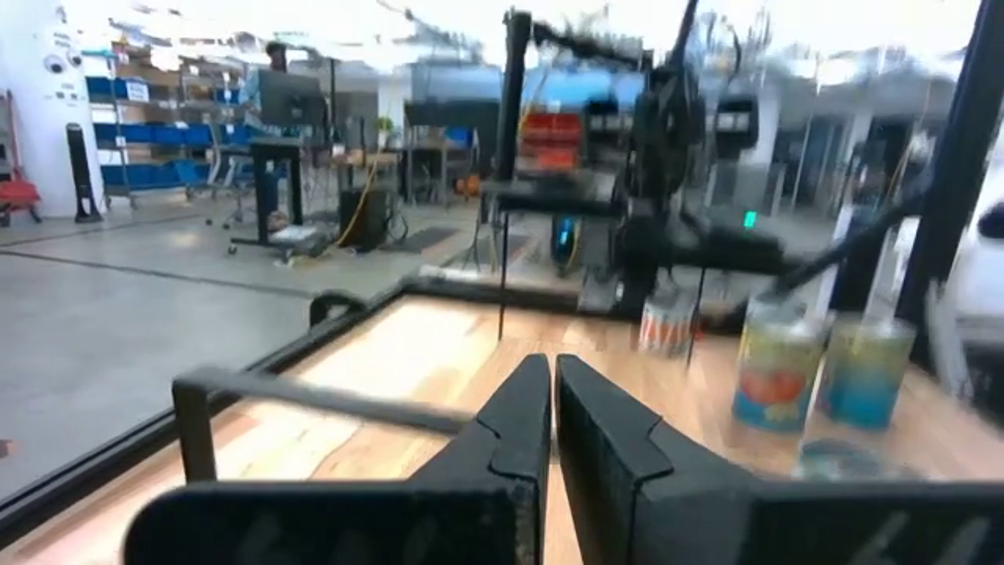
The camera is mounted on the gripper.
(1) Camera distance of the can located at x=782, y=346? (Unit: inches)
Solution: 18.7 in.
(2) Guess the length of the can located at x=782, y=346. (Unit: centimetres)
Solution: 10.3 cm.
